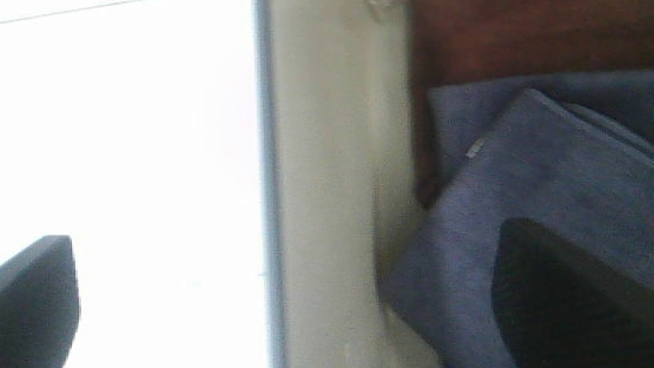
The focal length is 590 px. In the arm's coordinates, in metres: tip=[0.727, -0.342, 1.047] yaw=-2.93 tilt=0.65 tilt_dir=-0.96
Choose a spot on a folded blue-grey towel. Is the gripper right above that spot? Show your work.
Folded blue-grey towel: pixel (512, 196)
Spot straight below the gripper: (390, 259)
Gap right in the picture ≈ 0.073 m
Gap up in the picture ≈ 0.035 m
Picture right, in the arm's axes = (cos(yaw), sin(yaw)) = (cos(-2.93), sin(-2.93)) = (-0.978, -0.210)
Picture up, in the arm's axes = (-sin(yaw), cos(yaw)) = (0.210, -0.978)
Move = gap right * picture right + gap up * picture up = 0.073 * (-0.978, -0.210) + 0.035 * (0.210, -0.978) = (-0.064, -0.050) m
Target = tip + move = (0.727, -0.342) + (-0.064, -0.050) = (0.663, -0.392) m
Length of the move = sqrt((-0.064)^2 + (-0.050)^2) = 0.081 m
Lined up (within 0.02 m)? 0.081 >= 0.02, so no
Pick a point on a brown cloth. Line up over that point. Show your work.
Brown cloth: pixel (537, 13)
Spot straight below the gripper: (390, 259)
Gap right in the picture ≈ 0.100 m
Gap up in the picture ≈ 0.153 m
Picture right, in the arm's axes = (cos(yaw), sin(yaw)) = (cos(-2.93), sin(-2.93)) = (-0.978, -0.210)
Picture up, in the arm's axes = (-sin(yaw), cos(yaw)) = (0.210, -0.978)
Move = gap right * picture right + gap up * picture up = 0.100 * (-0.978, -0.210) + 0.153 * (0.210, -0.978) = (-0.066, -0.171) m
Target = tip + move = (0.727, -0.342) + (-0.066, -0.171) = (0.661, -0.513) m
Length of the move = sqrt((-0.066)^2 + (-0.171)^2) = 0.183 m
Lined up to begin with (within 0.02 m)? 0.183 >= 0.02, so no
